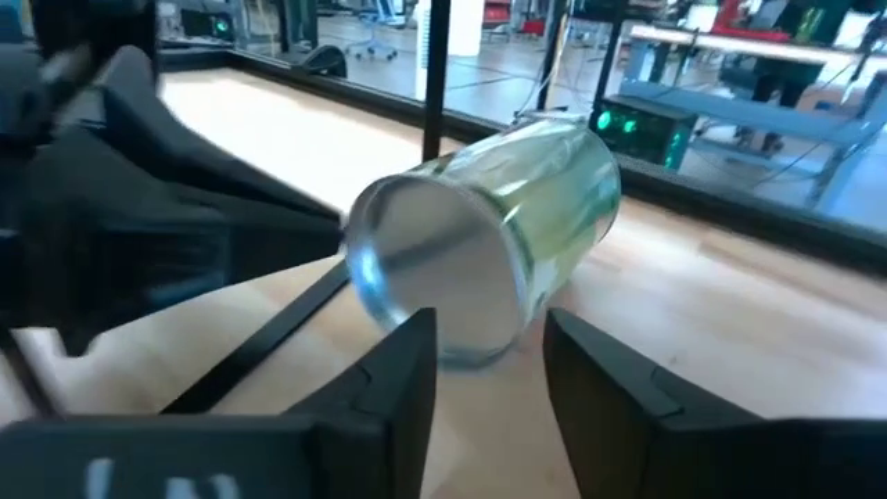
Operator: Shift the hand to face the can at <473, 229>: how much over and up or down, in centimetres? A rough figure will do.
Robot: That's 0cm to the left and 1cm up.
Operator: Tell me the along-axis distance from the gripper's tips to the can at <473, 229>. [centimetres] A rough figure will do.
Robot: 5cm more.
